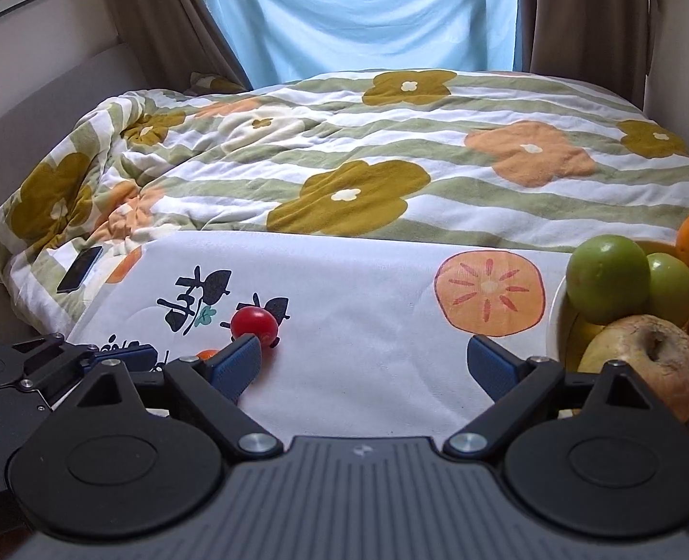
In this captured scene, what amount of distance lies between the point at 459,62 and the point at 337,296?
1.35 meters

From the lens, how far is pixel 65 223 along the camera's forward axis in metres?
0.73

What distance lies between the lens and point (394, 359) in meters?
0.22

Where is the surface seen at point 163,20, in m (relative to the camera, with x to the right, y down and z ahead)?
(-0.826, -1.123, 1.123)

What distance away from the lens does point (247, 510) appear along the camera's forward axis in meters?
0.04

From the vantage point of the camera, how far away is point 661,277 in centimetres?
15.1

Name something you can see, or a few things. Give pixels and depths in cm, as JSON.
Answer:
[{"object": "bowl", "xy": [556, 314], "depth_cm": 17.5}]

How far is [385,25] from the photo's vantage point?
113.7 centimetres

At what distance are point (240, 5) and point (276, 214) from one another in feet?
3.89

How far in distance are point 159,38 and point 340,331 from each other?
1675 millimetres

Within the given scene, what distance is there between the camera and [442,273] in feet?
0.84

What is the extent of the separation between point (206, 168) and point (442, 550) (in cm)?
94.3

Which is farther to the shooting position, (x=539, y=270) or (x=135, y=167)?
(x=135, y=167)

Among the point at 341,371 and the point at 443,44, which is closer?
the point at 341,371

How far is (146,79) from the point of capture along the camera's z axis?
1.28 meters

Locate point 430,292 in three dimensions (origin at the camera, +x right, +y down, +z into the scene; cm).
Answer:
(6.0, 0.9, 24.7)

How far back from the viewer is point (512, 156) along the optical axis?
24.89 inches

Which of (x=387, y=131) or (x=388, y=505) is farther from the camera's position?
(x=387, y=131)
